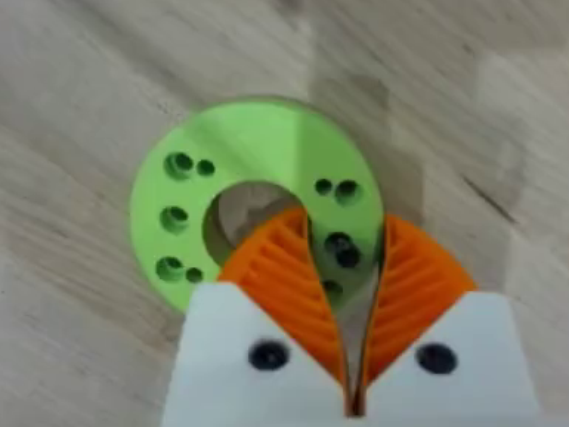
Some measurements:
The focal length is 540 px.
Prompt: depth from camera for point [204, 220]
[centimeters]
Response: 19 cm or so.

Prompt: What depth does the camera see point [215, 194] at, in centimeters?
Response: It's 18 cm away.

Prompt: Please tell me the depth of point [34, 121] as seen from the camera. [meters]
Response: Depth: 0.20 m.

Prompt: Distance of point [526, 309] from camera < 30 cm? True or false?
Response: true

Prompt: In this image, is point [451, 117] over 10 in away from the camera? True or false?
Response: false

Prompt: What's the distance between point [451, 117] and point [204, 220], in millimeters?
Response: Straight line: 96 mm.

